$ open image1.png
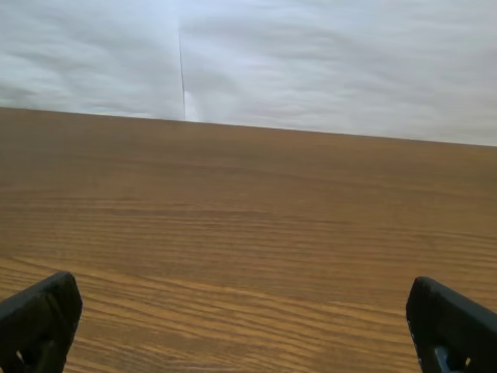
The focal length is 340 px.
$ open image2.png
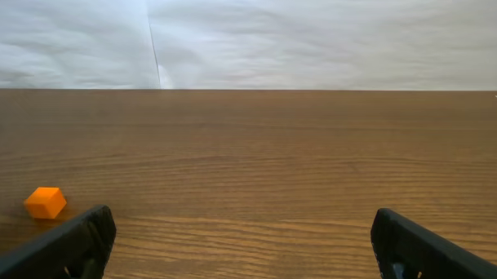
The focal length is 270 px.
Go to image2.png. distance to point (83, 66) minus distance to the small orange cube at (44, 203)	32 cm
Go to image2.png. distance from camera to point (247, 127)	49 cm
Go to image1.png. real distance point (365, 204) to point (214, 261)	21 cm
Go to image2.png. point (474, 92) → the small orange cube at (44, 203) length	83 cm
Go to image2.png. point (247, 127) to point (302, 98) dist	17 cm
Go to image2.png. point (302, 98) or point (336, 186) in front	point (336, 186)
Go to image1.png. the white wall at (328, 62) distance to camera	56 cm
